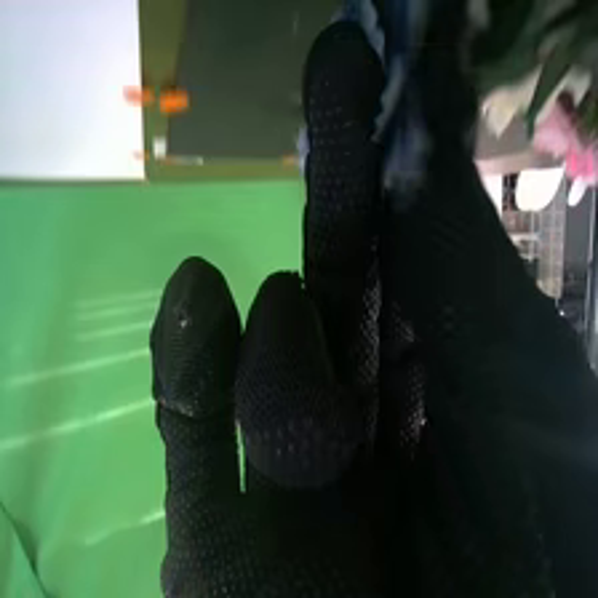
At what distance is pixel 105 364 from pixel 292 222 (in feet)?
2.509

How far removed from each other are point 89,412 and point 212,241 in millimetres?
551

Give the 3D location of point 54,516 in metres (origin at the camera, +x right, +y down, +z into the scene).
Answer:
(-0.865, 0.432, 1.046)

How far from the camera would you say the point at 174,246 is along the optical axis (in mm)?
1126

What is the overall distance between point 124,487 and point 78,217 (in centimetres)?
57.6

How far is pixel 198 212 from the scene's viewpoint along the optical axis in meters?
1.144

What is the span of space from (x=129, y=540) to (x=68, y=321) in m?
0.518

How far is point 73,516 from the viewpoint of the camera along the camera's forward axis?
3.512 feet

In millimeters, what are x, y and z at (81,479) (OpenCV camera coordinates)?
(-792, 368, 1073)

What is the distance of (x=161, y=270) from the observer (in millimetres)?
1117

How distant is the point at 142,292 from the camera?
3.610 feet

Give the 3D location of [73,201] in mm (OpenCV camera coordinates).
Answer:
(-767, -181, 1003)

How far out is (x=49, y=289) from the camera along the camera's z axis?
0.996 meters

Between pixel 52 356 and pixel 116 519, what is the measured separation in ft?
1.329

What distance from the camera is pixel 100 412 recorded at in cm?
108.1

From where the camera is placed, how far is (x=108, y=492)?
111.3 cm

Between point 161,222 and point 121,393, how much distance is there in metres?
0.384

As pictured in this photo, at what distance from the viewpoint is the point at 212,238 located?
46.12 inches
